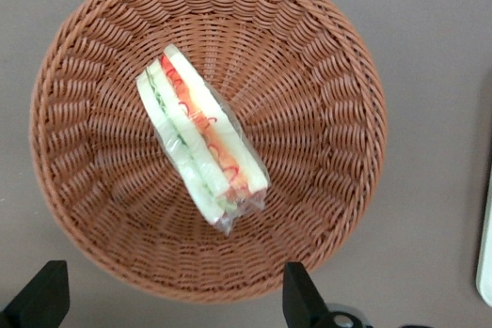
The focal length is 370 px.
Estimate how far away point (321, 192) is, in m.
0.34
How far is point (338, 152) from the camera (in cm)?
32.5
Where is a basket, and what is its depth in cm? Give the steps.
Position in the image: (288, 61)
Edges: (30, 128), (385, 128)
Apparent size = 385 - 30 = 355 px
Real size ≈ 28.6 cm
Depth = focal length · real size / apparent size = 370 · 28.6 / 355 = 29.8 cm
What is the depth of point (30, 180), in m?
0.36
